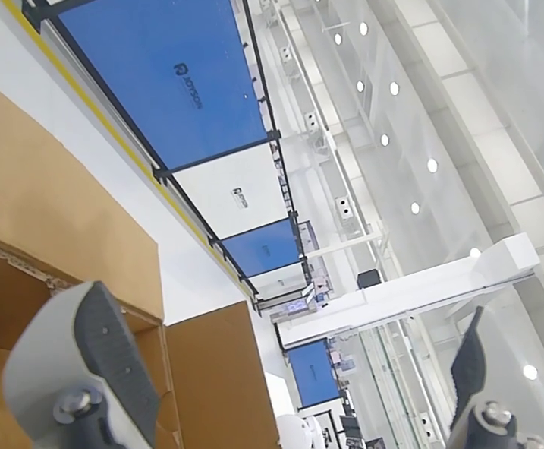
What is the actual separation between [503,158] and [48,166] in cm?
572.9

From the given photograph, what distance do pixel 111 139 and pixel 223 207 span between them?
1459 mm

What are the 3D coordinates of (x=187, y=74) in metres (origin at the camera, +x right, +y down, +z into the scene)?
(-0.554, -0.981, 2.620)

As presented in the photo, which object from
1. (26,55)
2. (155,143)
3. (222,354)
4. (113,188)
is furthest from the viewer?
(155,143)

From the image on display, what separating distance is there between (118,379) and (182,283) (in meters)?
3.107

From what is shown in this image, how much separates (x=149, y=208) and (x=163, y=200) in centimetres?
37.3

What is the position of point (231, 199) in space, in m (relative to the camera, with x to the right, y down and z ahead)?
(-0.400, -0.244, 3.821)

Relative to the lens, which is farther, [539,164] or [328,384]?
[328,384]

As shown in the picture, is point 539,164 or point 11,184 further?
point 539,164

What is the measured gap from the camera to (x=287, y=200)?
403.8cm

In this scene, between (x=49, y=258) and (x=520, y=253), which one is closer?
(x=49, y=258)

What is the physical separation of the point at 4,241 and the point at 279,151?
3240mm

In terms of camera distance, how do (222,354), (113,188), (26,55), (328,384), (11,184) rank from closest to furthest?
1. (11,184)
2. (222,354)
3. (26,55)
4. (113,188)
5. (328,384)

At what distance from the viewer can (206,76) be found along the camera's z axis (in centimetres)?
266.8

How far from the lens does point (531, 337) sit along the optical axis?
187.46 inches

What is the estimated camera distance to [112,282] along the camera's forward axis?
1.228 ft

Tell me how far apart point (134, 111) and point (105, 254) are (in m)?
2.620

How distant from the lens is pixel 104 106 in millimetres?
2615

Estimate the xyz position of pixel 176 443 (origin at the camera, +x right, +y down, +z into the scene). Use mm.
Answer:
(-115, 258, 396)

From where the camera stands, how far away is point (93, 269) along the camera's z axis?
34.8cm

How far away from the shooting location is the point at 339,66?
8011 millimetres

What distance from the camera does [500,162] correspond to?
490.3cm

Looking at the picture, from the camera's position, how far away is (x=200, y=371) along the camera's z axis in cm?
44.1
